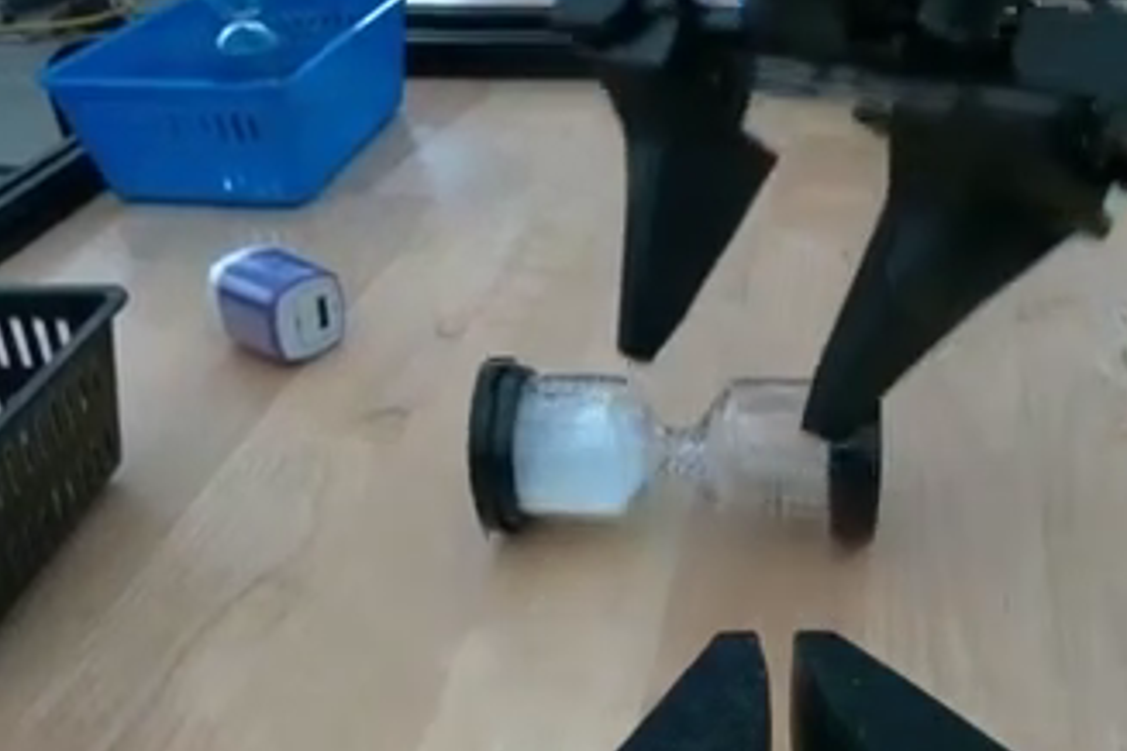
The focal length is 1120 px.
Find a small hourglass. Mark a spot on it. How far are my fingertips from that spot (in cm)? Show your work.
Where the fingertips would meet: at (767, 668), depth ≈ 11.0 cm
Small hourglass: at (573, 449), depth ≈ 28.0 cm
Ahead = object depth - fingertip depth = 28.0 - 11.0 = 17.0 cm
Right of the fingertips ≈ -3.3 cm
Down from the fingertips ≈ -2.5 cm
Total distance = sqrt(ahead^2 + right^2 + down^2) = sqrt(17.0^2 + (-3.3)^2 + (-2.5)^2) = 17.5 cm
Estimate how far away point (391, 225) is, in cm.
45.9
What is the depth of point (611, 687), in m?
0.255
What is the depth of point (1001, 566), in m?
0.282
